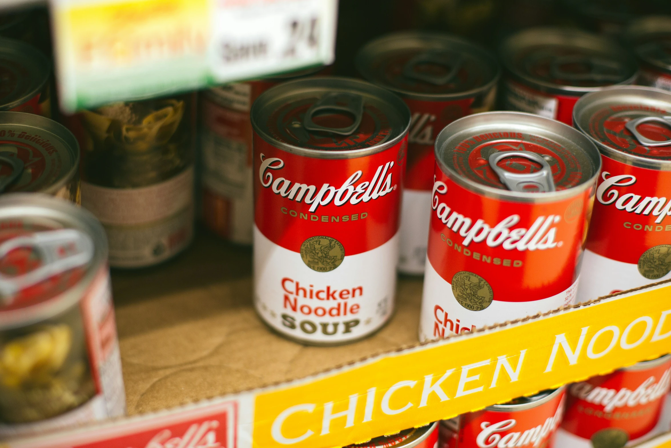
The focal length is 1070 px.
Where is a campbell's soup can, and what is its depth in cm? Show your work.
Position in the image: (328, 207)
Endpoints: (322, 342), (334, 76)
Apparent size = √((334 - 322)² + (342 - 76)²) = 266 px
True size ≈ 11.3 cm
Depth = focal length × true size / apparent size = 1070 × 11.3 / 266 = 45.5 cm
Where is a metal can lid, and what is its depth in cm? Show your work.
Position in the image: (517, 156)
Endpoints: (435, 146), (600, 165)
Apparent size = √((600 - 435)² + (165 - 146)²) = 166 px
True size ≈ 6.8 cm
Depth = focal length × true size / apparent size = 1070 × 6.8 / 166 = 43.8 cm
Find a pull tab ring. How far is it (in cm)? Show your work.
Position in the image: (589, 76)
Endpoints: (549, 66), (620, 70)
Apparent size = √((620 - 549)² + (70 - 66)²) = 71 px
True size ≈ 3.4 cm
Depth = focal length × true size / apparent size = 1070 × 3.4 / 71 = 51.2 cm
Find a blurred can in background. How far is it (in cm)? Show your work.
Position in the image: (433, 108)
Endpoints: (413, 273), (435, 33)
Apparent size = √((435 - 413)² + (273 - 33)²) = 241 px
True size ≈ 11.3 cm
Depth = focal length × true size / apparent size = 1070 × 11.3 / 241 = 50.2 cm
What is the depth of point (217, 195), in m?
0.539
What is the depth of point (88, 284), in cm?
35.9
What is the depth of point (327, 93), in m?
0.473
